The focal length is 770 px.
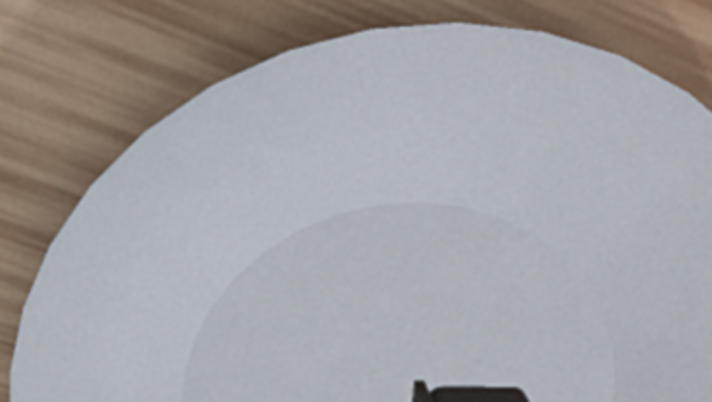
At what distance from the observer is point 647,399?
26.8cm

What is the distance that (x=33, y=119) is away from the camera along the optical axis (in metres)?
0.216

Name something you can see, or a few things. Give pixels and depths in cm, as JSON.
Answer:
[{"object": "plate", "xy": [368, 276], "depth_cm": 24.3}]

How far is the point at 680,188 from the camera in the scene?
0.236 m

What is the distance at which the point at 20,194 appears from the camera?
8.72 inches

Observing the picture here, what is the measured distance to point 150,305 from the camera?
22.8 cm

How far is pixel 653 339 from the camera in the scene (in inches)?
10.25

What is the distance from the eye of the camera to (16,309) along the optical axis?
232 mm

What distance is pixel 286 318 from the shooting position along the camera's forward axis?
9.57 inches
